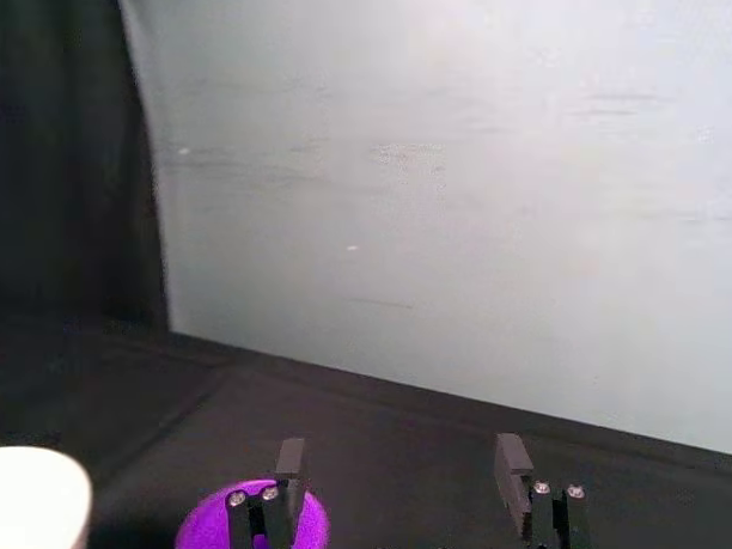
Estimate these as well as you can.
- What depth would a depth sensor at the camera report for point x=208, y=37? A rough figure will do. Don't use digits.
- seventy-five centimetres
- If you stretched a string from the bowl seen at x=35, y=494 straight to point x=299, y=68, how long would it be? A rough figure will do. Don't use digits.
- sixty-four centimetres
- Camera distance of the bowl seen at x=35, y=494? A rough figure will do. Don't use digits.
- twenty-six centimetres
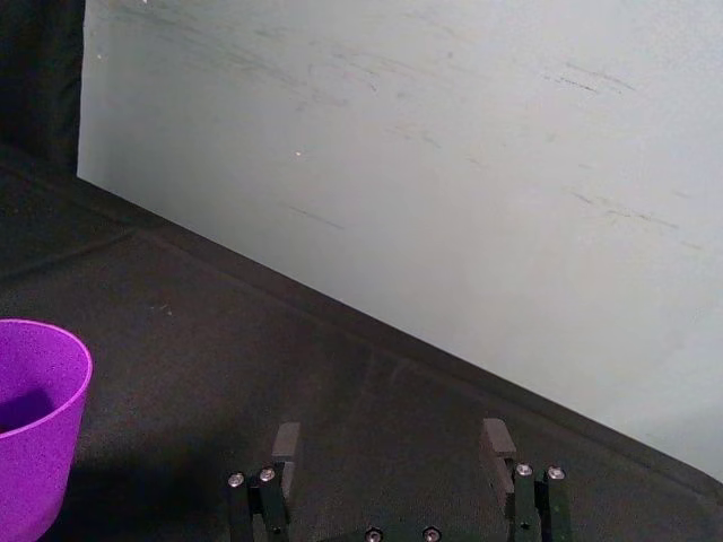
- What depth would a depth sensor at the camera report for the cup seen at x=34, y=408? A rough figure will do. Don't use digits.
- twenty centimetres
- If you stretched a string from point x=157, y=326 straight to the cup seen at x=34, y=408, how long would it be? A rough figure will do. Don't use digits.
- thirteen centimetres
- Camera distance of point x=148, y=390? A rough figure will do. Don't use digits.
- twenty-eight centimetres
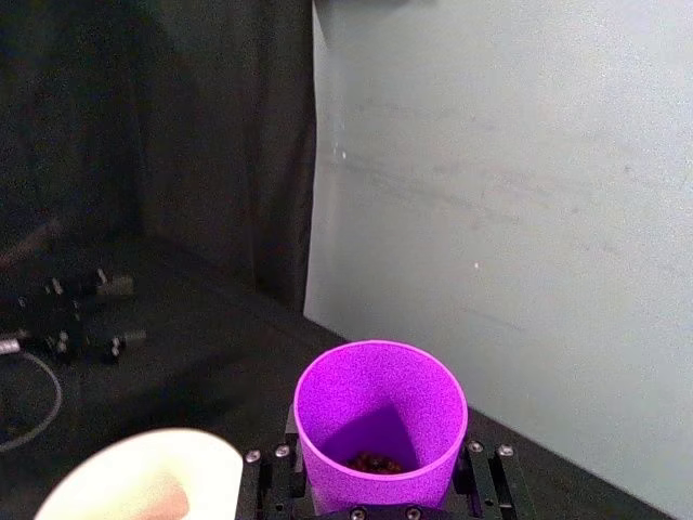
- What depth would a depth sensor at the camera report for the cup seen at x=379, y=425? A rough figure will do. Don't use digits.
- sixteen centimetres
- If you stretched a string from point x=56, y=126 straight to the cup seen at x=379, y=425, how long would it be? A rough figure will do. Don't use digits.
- seventy-eight centimetres
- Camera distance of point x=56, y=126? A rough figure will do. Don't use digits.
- seventy centimetres
